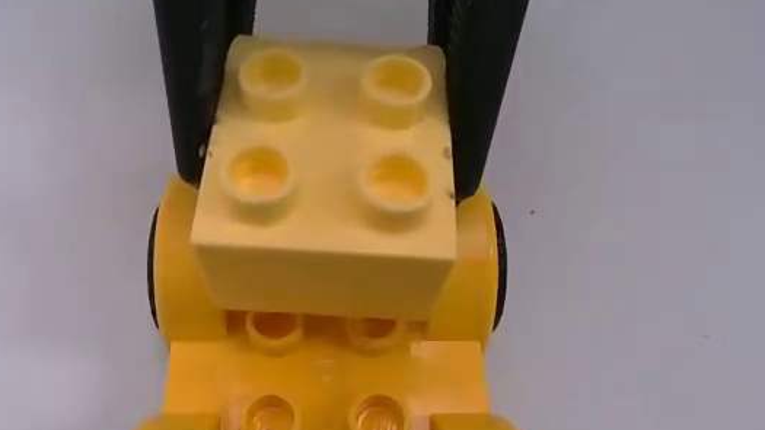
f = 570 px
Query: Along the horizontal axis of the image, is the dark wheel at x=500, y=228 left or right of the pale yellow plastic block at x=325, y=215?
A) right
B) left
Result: A)
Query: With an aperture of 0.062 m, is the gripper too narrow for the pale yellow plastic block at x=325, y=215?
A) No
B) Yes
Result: A)
